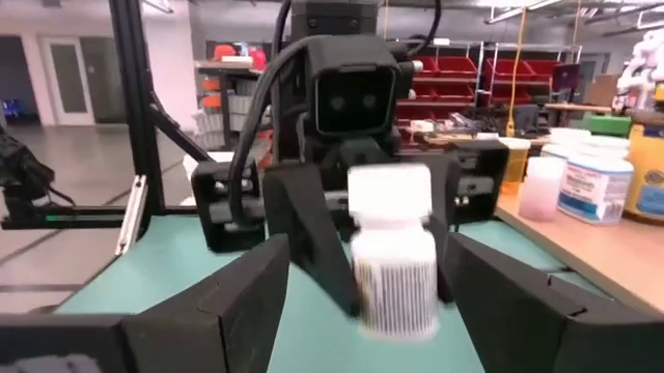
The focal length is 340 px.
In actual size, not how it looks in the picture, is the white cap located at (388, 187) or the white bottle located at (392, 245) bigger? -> white bottle
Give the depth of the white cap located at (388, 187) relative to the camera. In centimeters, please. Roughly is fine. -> 14
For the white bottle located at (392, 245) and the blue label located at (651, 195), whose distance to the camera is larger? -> blue label
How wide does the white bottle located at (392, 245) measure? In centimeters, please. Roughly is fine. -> 3
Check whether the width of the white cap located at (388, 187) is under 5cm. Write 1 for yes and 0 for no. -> 1
